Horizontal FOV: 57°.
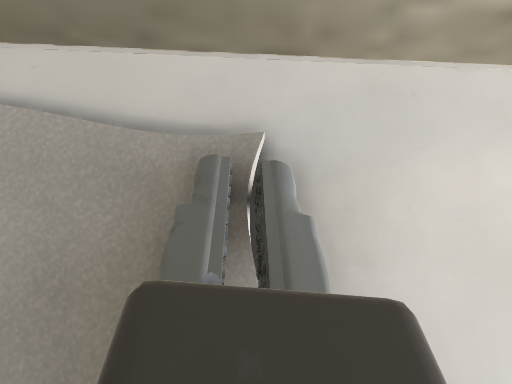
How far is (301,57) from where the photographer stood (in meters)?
0.203

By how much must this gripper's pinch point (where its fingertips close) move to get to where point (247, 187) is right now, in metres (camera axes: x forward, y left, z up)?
(0.001, -0.001, -0.003)

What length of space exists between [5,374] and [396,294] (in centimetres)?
13.4

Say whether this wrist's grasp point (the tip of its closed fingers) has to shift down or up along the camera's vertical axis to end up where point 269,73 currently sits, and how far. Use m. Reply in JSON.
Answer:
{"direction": "up", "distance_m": 0.045}

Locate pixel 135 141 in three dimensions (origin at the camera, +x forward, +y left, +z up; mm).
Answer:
(181, 47, 20)

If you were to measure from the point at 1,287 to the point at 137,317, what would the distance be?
14.2 centimetres

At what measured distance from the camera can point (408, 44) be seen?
29.9cm

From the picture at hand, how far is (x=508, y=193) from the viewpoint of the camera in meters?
0.180

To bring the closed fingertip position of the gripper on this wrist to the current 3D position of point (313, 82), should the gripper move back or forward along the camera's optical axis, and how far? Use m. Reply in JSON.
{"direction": "forward", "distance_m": 0.029}

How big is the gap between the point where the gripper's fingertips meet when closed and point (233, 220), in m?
0.016

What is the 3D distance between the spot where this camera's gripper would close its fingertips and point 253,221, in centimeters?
1.8

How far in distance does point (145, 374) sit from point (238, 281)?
0.391 feet

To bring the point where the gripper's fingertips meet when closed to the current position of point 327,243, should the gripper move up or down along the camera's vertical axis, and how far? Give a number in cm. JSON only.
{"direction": "down", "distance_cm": 2.4}

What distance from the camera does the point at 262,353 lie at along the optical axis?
1.66 inches

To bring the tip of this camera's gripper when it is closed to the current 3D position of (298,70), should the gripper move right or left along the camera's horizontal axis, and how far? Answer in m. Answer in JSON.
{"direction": "right", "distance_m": 0.023}

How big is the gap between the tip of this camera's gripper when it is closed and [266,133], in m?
0.029

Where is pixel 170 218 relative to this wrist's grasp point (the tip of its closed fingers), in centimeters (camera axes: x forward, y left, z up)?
(0.0, 2.6, -1.4)

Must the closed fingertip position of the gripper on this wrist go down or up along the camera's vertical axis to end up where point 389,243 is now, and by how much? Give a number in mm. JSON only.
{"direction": "down", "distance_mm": 24}

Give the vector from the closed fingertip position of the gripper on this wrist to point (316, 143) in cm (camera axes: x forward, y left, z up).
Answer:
(1.9, -2.9, 1.5)

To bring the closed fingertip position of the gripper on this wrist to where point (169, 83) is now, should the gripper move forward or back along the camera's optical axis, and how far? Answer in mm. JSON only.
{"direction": "forward", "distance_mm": 28}
